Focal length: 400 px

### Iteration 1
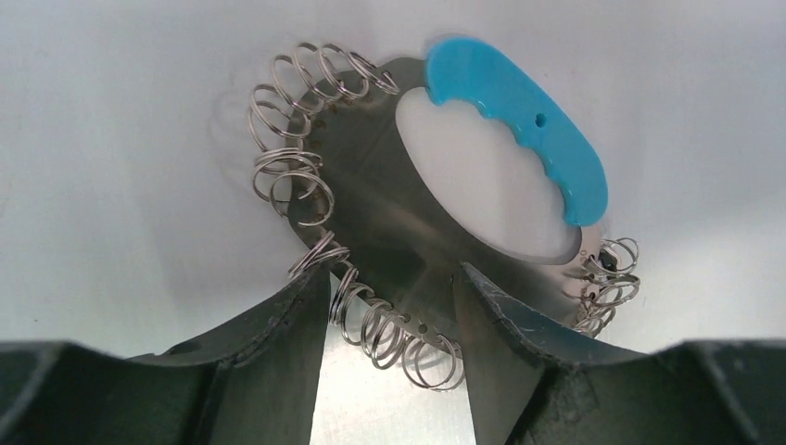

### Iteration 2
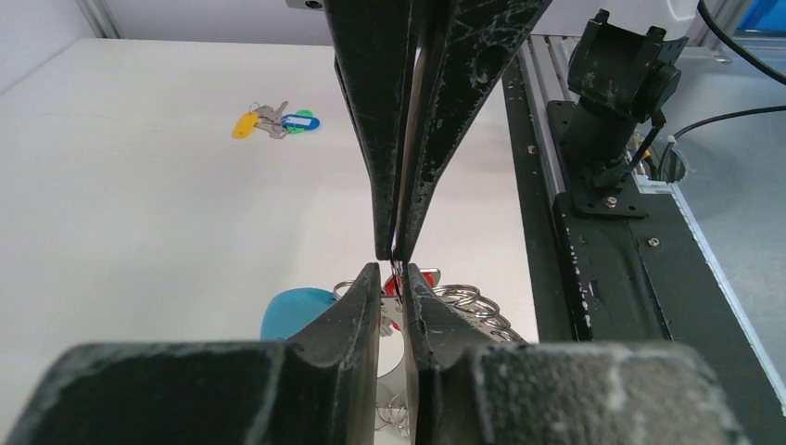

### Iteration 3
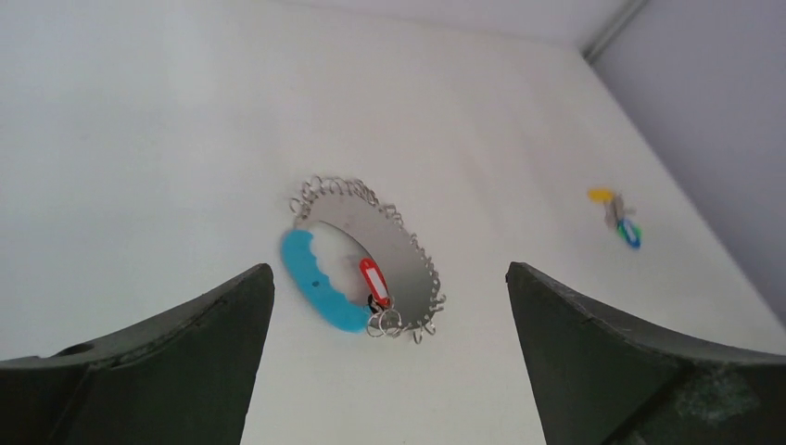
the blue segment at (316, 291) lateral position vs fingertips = Left: 6.8 centimeters
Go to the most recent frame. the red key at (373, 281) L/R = Left
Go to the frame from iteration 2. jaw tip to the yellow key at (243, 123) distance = 42.6 centimeters
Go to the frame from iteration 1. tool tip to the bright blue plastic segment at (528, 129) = 9.3 centimeters
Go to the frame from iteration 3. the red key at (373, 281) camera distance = 37.6 centimeters
